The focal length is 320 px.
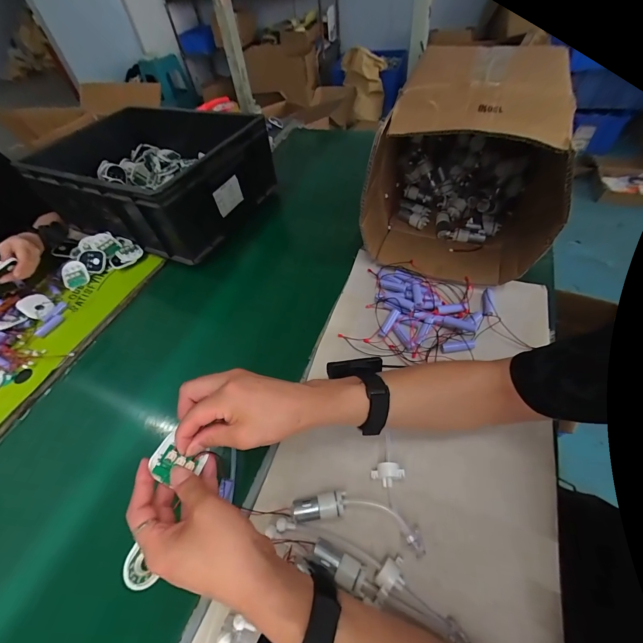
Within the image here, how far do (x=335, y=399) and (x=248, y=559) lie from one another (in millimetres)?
152

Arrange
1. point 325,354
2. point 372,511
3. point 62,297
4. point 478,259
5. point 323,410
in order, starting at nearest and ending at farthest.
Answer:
point 323,410, point 372,511, point 325,354, point 478,259, point 62,297

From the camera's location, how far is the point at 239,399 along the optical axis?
0.30 m

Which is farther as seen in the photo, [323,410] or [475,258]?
[475,258]

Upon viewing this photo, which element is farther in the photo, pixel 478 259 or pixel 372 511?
pixel 478 259

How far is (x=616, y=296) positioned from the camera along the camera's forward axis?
173.3 cm

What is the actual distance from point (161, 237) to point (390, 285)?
0.47 metres

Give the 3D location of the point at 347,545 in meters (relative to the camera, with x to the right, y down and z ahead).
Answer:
(0.028, 0.249, 0.354)

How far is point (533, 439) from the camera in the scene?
40.3cm

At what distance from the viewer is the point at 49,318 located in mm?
630

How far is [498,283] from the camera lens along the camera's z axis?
1.784ft

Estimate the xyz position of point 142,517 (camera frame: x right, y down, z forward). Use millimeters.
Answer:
(-152, 166, 270)

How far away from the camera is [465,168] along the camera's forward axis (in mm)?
639

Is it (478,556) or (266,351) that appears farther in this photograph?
(266,351)

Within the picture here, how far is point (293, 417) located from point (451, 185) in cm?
57.8

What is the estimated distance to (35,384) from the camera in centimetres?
53.1

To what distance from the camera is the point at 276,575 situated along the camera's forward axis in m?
0.25

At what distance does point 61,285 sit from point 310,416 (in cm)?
67.9

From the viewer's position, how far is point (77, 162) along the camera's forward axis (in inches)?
32.69

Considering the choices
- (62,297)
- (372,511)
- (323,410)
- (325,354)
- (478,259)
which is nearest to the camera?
(323,410)

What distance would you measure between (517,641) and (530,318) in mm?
439

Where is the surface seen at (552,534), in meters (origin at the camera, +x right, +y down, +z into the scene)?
(0.255, 0.234, 0.350)

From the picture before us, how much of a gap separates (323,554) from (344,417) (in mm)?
147
